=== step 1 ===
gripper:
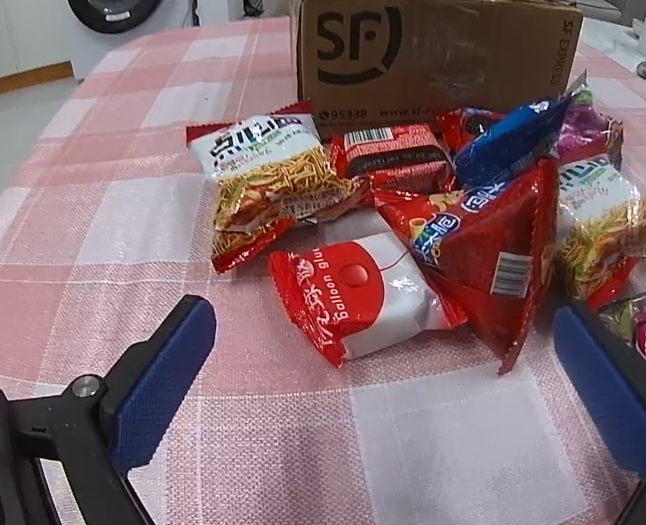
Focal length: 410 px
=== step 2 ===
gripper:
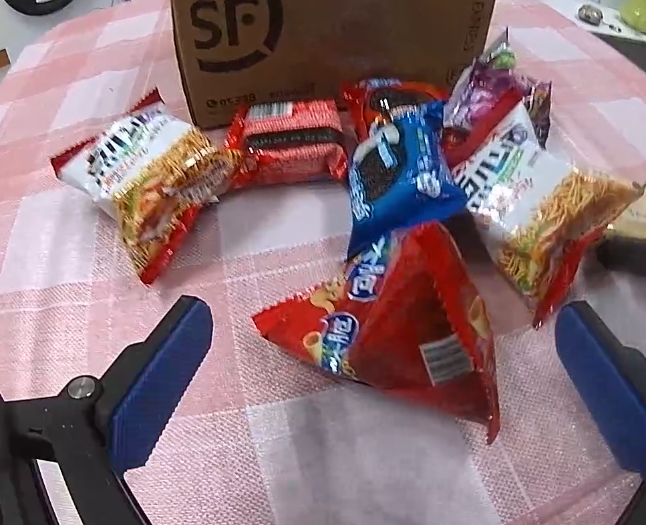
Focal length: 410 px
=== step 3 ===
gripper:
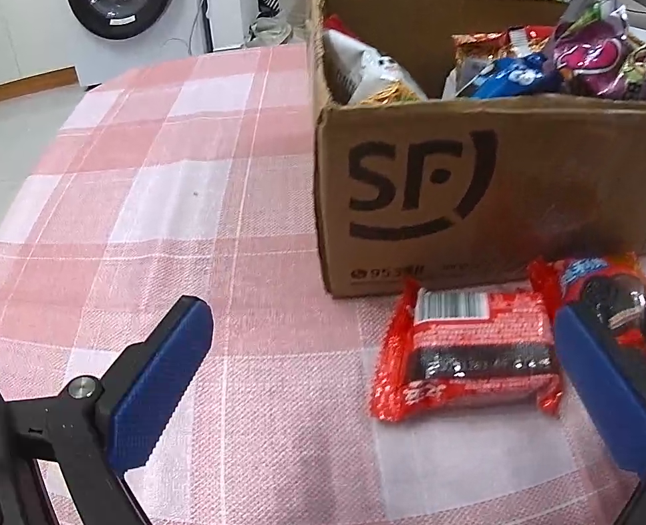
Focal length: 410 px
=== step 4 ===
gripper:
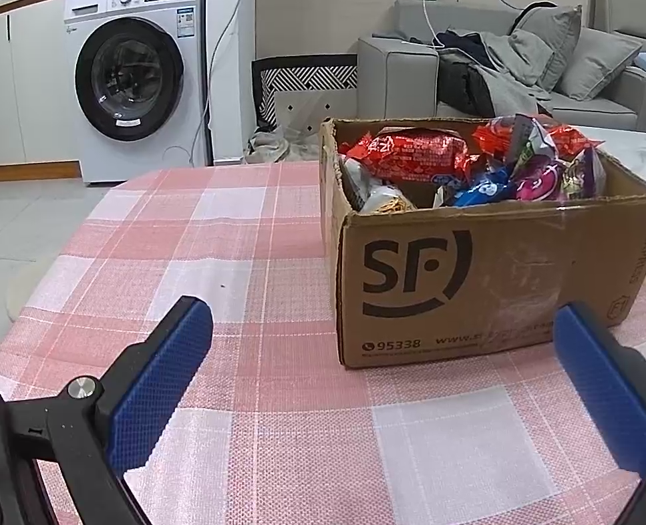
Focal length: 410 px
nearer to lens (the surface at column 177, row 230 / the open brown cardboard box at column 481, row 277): The open brown cardboard box at column 481, row 277.
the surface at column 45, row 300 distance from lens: 0.327 m.
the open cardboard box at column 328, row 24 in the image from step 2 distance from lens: 0.245 m.
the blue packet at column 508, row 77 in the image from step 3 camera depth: 0.159 m.
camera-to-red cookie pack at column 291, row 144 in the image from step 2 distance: 0.247 m.
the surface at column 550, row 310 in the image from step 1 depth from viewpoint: 0.198 m.
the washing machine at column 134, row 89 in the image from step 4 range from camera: 1.717 m.
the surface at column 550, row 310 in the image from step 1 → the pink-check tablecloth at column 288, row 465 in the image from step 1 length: 0.153 m.
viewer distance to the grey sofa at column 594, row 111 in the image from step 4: 1.597 m.
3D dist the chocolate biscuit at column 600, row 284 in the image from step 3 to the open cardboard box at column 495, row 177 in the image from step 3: 0.079 m.
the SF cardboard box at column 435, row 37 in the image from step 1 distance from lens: 0.258 m.
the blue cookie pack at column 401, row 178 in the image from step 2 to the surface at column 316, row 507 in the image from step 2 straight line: 0.162 m.
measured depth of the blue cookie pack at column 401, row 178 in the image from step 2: 0.200 m.
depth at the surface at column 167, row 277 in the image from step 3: 0.247 m.
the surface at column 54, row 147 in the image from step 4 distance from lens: 1.910 m.
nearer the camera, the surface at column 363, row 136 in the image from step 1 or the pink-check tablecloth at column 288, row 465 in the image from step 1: The pink-check tablecloth at column 288, row 465 in the image from step 1.
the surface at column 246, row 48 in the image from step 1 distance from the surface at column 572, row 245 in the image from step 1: 0.470 m.
